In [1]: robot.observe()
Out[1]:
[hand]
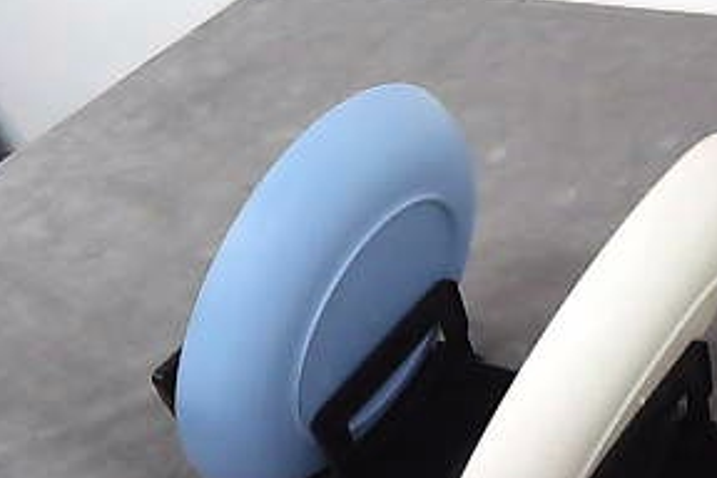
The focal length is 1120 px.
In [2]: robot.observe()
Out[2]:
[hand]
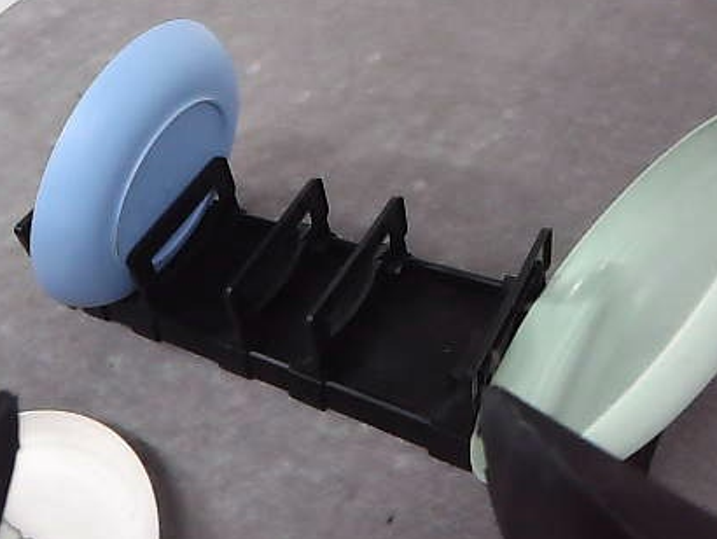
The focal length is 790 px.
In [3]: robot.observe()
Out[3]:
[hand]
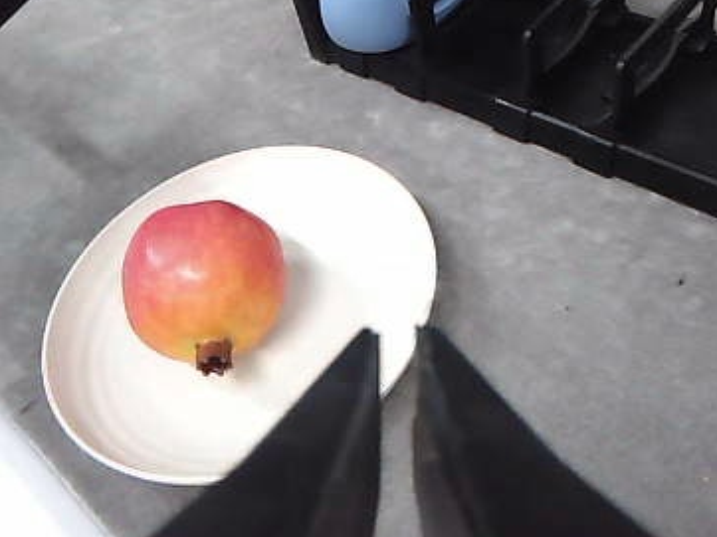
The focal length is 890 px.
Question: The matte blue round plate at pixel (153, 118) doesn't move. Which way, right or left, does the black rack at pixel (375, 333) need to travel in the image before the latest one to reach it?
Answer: Left.

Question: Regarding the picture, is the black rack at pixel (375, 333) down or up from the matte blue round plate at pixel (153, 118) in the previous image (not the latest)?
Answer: Down.

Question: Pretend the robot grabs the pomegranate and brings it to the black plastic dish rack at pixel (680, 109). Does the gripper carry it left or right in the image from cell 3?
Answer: Right.

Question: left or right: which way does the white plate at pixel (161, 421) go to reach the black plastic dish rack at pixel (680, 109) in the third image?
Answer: Right.

